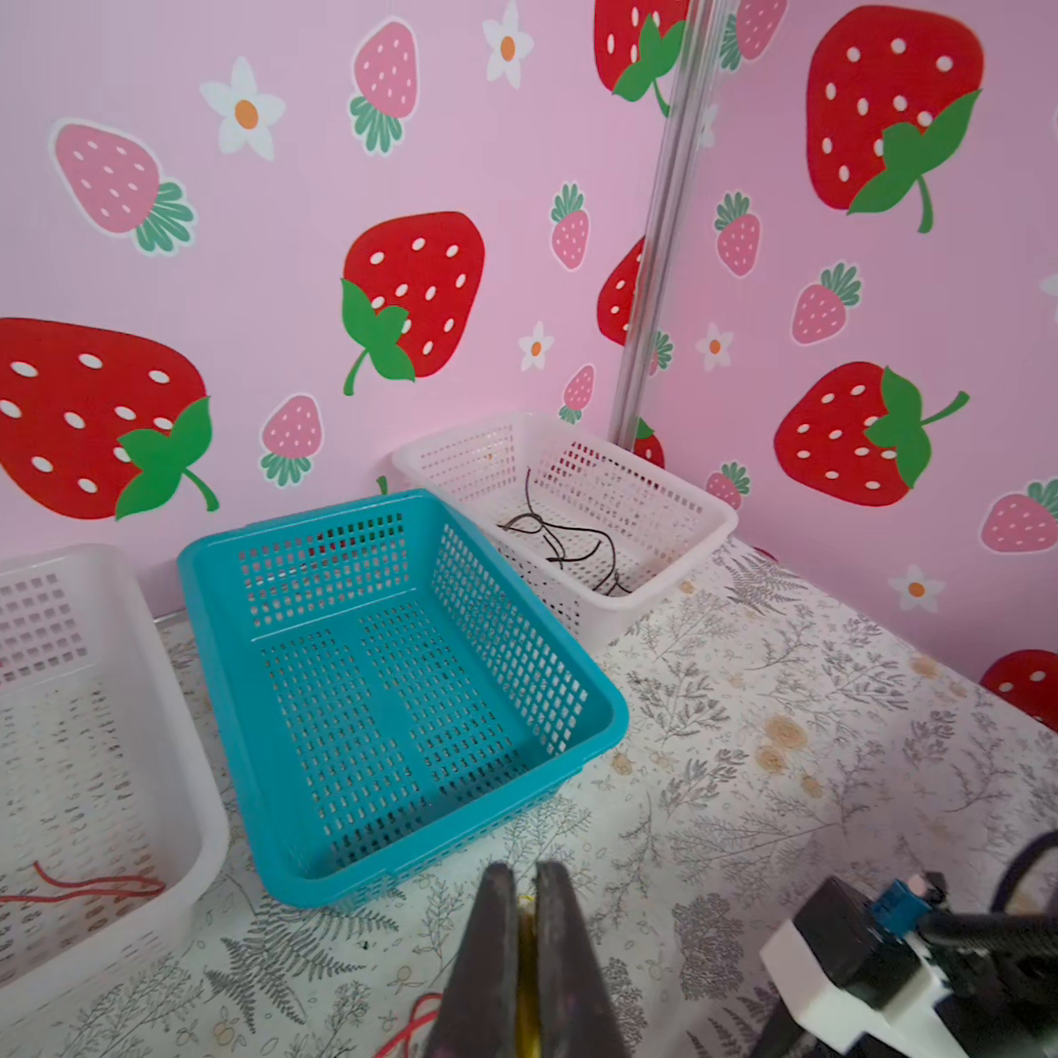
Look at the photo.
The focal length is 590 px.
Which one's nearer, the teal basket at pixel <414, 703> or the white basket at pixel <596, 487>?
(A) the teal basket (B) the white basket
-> A
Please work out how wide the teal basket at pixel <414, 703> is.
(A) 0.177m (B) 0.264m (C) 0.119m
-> B
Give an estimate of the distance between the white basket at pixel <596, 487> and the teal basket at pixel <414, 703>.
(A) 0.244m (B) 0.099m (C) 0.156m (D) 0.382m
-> D
